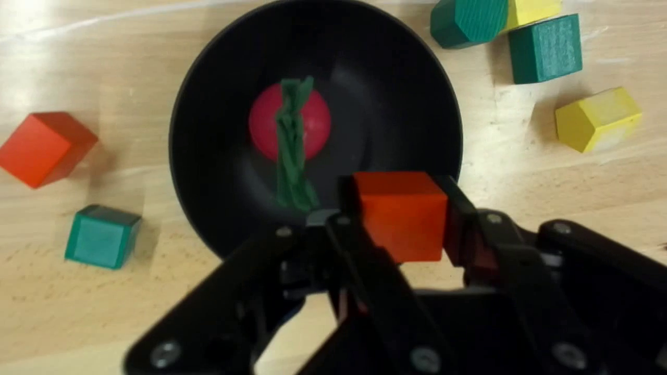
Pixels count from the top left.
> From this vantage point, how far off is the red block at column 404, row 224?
Roughly 15cm
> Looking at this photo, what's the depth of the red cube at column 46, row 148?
Roughly 22cm
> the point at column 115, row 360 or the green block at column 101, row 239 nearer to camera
The green block at column 101, row 239
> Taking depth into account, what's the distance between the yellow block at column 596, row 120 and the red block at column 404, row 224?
Roughly 22cm
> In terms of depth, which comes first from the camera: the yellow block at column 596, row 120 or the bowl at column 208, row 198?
The bowl
